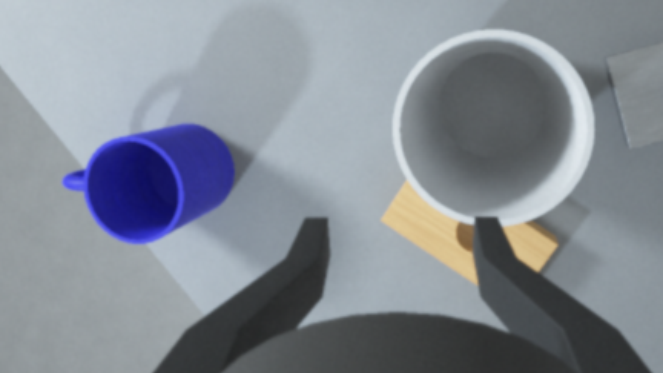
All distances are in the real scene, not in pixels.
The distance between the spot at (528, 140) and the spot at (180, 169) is 24.2 centimetres.
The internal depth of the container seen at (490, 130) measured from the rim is 14.2 centimetres.
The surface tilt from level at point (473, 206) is 89 degrees.
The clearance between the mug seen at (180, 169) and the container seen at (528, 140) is 16.1 centimetres.
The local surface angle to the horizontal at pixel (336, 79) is 0 degrees.
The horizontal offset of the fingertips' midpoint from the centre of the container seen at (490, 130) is 2.7 centimetres.
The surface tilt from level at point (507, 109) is 0 degrees.
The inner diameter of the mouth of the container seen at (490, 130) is 8.8 centimetres.
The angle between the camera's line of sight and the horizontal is 69 degrees.
